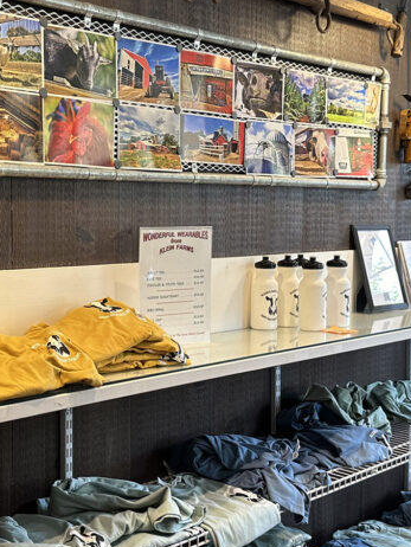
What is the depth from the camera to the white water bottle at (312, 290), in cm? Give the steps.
Opposite edges: (312, 257), (312, 332)
True span across the line of sight: about 23.3 cm
Span in the image = 332 - 257 = 75 px
Focal length: about 850 px
Depth = focal length * true span / span in the image = 850 * 23.3 / 75 = 264.1 cm
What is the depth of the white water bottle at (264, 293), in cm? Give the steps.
Opposite edges: (265, 256), (263, 331)
True span across the line of sight: about 23.0 cm
Span in the image = sqrt((265 - 263)^2 + (331 - 256)^2) = 75 px
Depth = focal length * true span / span in the image = 850 * 23.0 / 75 = 260.7 cm
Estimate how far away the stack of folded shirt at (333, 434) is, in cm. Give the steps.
Opposite edges: (280, 412), (384, 461)
True span across the line of sight: about 35.0 cm
Span in the image = sqrt((384 - 280)^2 + (461 - 412)^2) = 115 px
Depth = focal length * true span / span in the image = 850 * 35.0 / 115 = 258.7 cm
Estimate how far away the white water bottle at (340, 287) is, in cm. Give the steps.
Opposite edges: (338, 256), (339, 328)
True span across the line of sight: about 23.1 cm
Span in the image = sqrt((339 - 338)^2 + (328 - 256)^2) = 72 px
Depth = focal length * true span / span in the image = 850 * 23.1 / 72 = 272.7 cm
